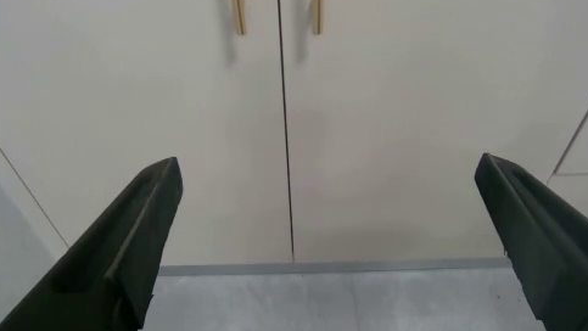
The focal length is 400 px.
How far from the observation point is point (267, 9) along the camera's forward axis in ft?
1.34

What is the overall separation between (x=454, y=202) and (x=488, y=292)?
0.28 metres

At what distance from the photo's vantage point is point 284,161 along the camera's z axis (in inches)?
21.55

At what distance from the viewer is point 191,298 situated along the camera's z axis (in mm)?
758

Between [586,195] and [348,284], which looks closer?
[586,195]

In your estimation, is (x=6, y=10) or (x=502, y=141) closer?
(x=6, y=10)

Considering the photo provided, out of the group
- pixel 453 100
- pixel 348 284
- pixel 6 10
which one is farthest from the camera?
pixel 348 284

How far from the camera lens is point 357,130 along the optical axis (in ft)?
1.69

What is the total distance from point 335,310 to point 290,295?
9.2 centimetres

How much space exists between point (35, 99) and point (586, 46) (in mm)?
640

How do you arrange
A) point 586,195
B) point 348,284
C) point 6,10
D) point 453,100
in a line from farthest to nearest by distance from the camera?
point 348,284, point 586,195, point 453,100, point 6,10

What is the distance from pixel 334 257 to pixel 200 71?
405 millimetres

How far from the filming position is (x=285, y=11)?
1.352 feet

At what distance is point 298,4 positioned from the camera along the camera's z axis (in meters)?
0.41

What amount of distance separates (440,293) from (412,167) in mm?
341

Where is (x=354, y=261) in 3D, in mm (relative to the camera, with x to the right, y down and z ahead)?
(110, 172, 705)

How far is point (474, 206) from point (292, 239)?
0.972ft

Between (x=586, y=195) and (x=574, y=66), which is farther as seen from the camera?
(x=586, y=195)

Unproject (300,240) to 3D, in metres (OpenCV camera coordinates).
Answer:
(0.010, 0.127, 0.666)

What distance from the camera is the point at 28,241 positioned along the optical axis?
0.62 m

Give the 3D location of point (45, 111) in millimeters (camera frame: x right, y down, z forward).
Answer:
(-303, -66, 490)

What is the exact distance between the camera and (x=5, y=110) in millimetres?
488

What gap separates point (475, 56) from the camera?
44.9 centimetres
